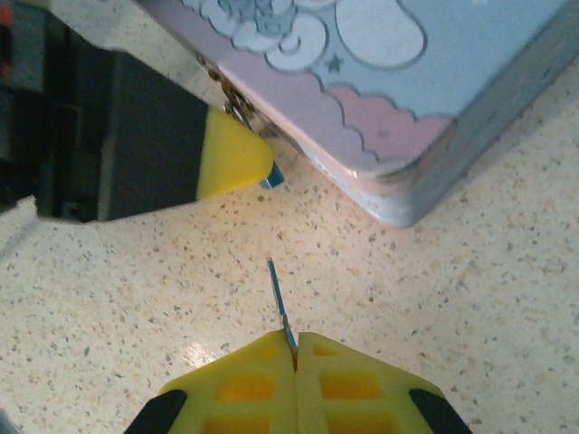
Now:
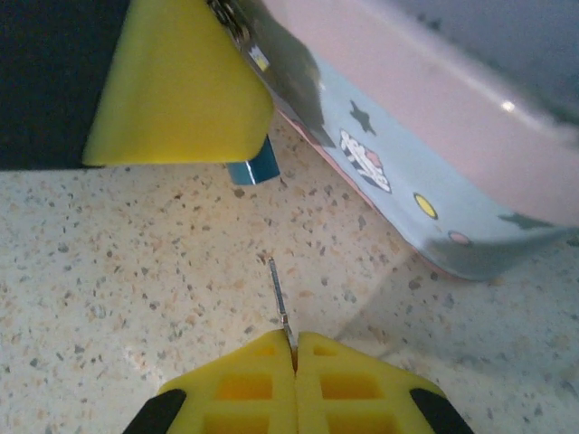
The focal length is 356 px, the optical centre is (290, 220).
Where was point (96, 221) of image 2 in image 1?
[173, 229]
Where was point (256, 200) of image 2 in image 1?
[272, 201]
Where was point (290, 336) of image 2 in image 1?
on the gripper
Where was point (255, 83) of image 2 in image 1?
[257, 141]
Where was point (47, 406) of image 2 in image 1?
[164, 343]
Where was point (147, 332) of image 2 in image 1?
[216, 291]
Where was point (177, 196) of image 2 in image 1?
[222, 206]
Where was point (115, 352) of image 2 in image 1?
[199, 306]
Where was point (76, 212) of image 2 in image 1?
[160, 226]
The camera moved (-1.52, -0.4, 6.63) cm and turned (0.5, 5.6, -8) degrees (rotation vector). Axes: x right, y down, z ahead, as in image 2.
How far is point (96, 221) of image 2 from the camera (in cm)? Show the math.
Match in image 1: (173, 229)
Lens distortion: small
Corrected for the turn = (173, 229) rotated by (-0.5, -5.6, 8) degrees = (133, 213)
Shift in x = 133 - 96 = 37 px
Pixels from centre = 133 - 290 = -157 px
Depth = (focal length * move right - pixels from centre * move ahead) / shift = (356 * (-1.52) - (-157) * 6.63) / 37 = (-541.12 - (-1040.91)) / 37 = 499.79 / 37 = 13.5 cm
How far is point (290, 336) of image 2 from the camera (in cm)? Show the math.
Match in image 1: it moves with the camera, so can't triangulate
Depth: about 8.8 cm
